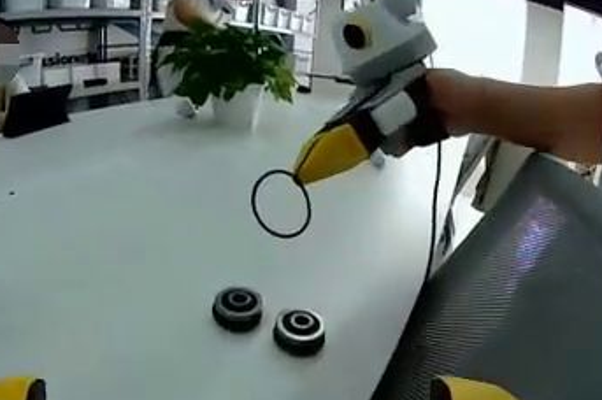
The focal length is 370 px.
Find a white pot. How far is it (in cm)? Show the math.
Pixel: (236, 113)
Opposite edges: (213, 108), (258, 108)
Size in pixels = 258 − 213 = 45 px
Real size ≈ 12.7 cm
Distance = focal length × real size ÷ size in pixels = 370 × 12.7 ÷ 45 = 104.4 cm
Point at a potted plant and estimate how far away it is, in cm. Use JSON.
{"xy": [225, 64], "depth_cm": 90.3}
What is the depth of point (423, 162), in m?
0.85
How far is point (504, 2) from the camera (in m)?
3.94
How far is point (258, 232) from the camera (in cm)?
47.1
